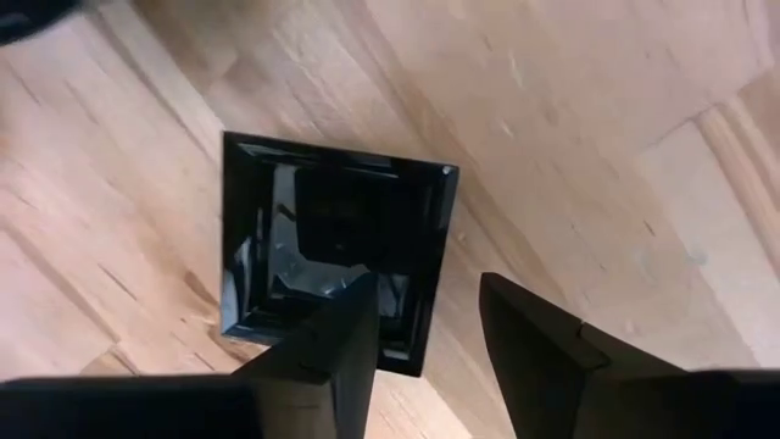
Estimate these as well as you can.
To line the gripper up with the square plate seen at x=319, y=232, it should move 1.3 in to the left and 0.4 in up.
Looking down the gripper's axis, the fingertips are behind the square plate seen at x=319, y=232 by 0.5 in.
